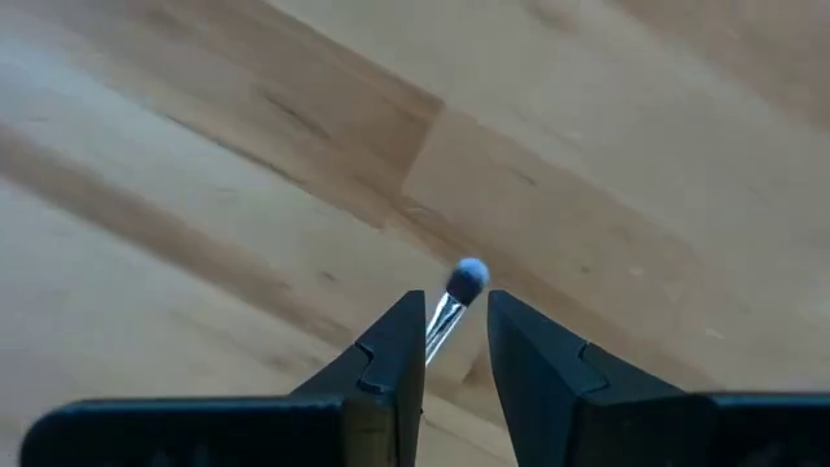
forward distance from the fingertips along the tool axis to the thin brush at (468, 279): 2.5 centimeters
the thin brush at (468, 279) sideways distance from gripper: right 0.5 centimeters
